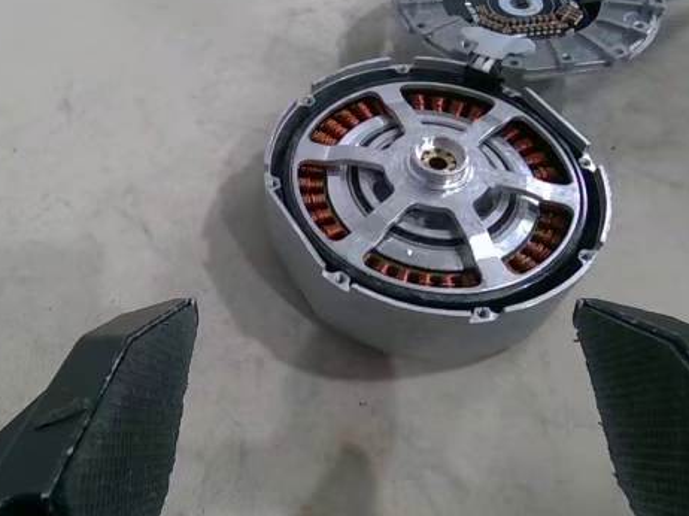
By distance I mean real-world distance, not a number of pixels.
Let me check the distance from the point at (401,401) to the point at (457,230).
5 centimetres

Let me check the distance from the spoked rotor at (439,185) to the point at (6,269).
12 centimetres

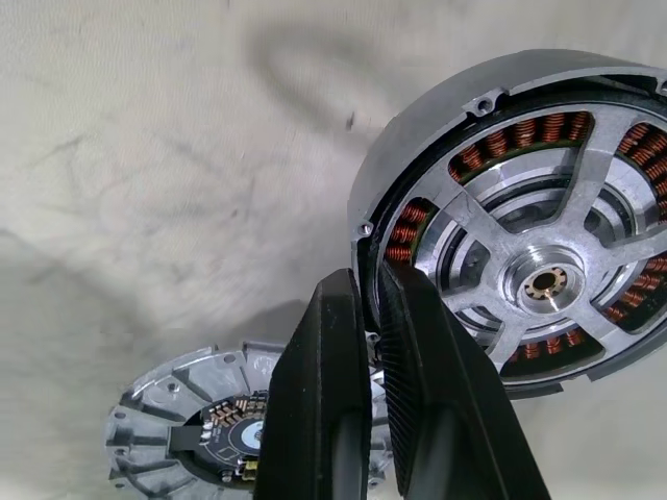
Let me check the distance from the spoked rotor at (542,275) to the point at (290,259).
8 centimetres

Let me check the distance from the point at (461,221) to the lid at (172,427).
12 centimetres

